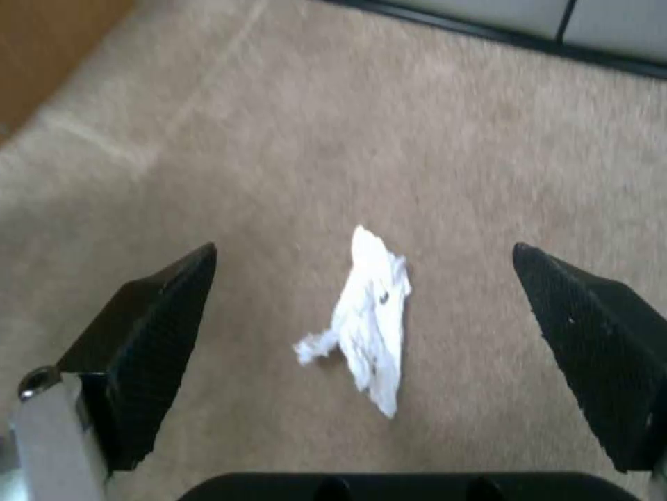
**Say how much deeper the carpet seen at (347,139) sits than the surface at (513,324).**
8.5 centimetres

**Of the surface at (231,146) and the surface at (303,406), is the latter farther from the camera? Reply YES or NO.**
NO

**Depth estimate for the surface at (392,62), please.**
37.3 centimetres

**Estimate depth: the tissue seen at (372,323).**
25.4 centimetres

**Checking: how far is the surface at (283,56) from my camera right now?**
39.7 centimetres

